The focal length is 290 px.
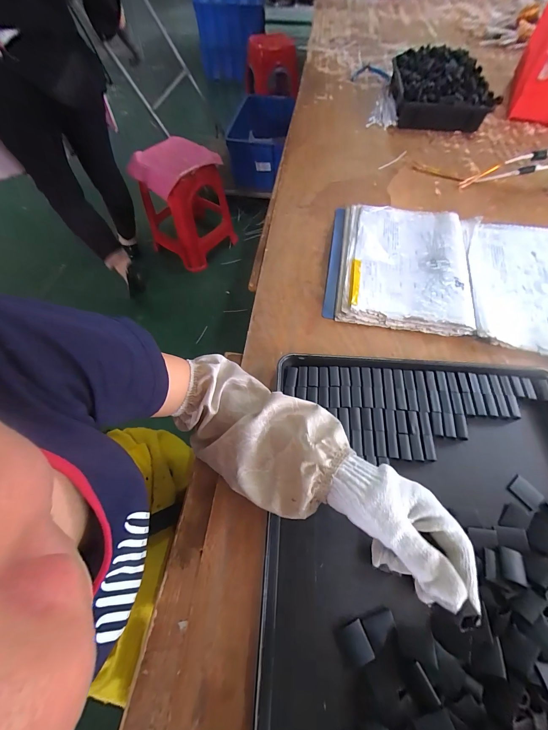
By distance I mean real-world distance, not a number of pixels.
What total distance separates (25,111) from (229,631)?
4.622ft

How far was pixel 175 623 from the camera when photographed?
12.02 inches

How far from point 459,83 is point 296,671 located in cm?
124.0

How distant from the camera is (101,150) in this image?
1084 mm

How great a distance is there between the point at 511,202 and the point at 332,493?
2.652 ft

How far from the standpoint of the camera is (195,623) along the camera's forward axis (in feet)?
0.968

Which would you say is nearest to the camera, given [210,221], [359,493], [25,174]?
[359,493]

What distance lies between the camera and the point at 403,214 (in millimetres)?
603

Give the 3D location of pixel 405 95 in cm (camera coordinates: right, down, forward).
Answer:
(36.8, -75.7, 80.8)

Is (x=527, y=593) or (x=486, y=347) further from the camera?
(x=486, y=347)

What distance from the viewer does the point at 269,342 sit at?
18.39 inches

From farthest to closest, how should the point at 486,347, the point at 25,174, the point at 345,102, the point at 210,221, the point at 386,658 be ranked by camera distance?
the point at 210,221 → the point at 25,174 → the point at 345,102 → the point at 486,347 → the point at 386,658

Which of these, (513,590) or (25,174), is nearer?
(513,590)

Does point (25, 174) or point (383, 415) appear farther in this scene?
point (25, 174)

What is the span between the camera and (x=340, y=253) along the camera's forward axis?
564 millimetres

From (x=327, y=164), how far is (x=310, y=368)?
0.623 metres

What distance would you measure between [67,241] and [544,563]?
1.656 metres

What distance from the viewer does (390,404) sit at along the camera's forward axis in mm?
396

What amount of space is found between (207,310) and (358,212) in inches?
39.79

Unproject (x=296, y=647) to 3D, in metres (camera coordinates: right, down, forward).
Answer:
(0.023, 0.290, 0.294)

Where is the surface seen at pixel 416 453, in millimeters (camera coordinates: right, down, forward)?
(179, 112, 361)

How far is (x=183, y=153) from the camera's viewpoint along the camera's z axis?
1.305m

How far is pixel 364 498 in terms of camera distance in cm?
24.5
